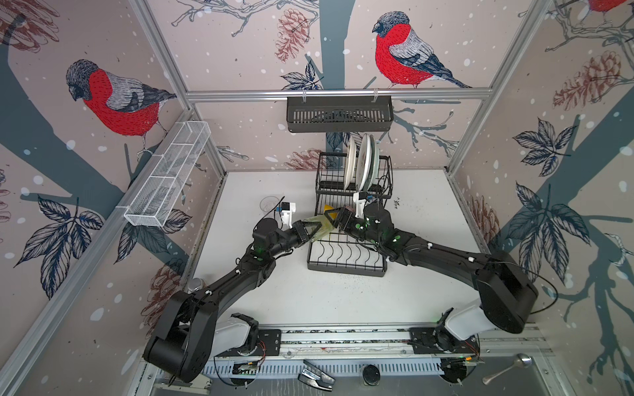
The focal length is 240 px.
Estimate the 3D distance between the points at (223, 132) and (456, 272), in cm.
104.7
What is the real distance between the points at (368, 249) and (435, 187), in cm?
63.4
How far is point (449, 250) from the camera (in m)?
0.539
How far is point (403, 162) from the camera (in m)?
1.261
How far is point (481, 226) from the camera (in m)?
1.045
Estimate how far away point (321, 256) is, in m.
0.913
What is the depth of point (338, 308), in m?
0.817
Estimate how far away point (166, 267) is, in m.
0.856
